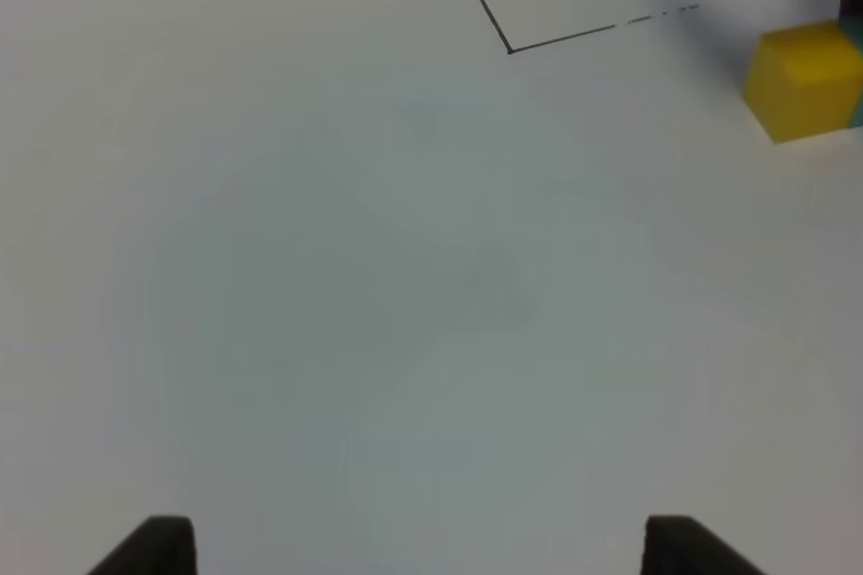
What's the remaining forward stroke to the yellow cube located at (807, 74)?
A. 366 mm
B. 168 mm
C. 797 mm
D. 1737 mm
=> A.
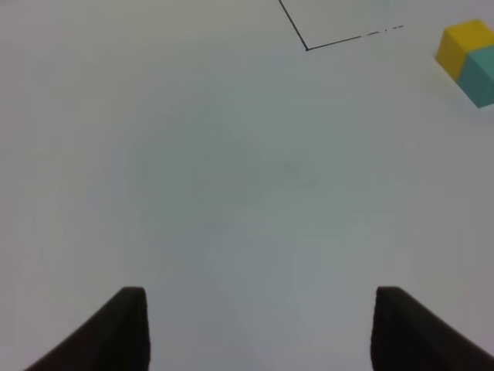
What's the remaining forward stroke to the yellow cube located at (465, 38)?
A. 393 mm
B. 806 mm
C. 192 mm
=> A.
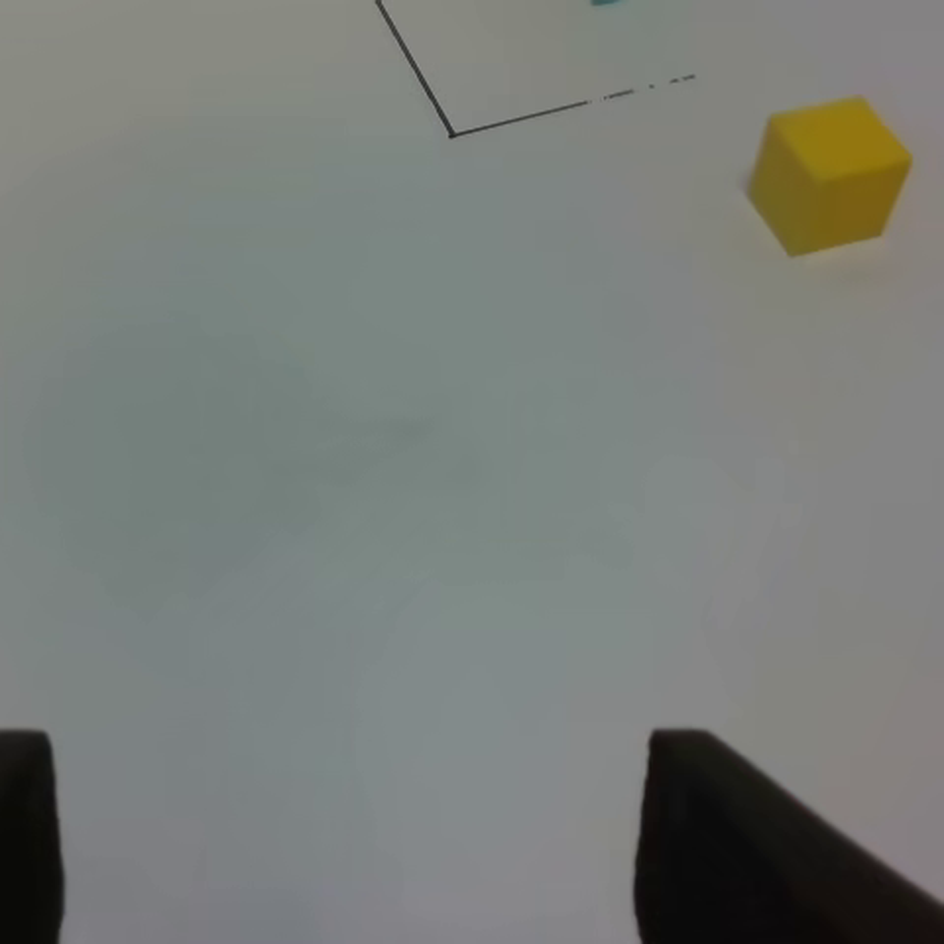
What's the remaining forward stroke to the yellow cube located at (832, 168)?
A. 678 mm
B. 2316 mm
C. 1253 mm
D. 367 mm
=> D.
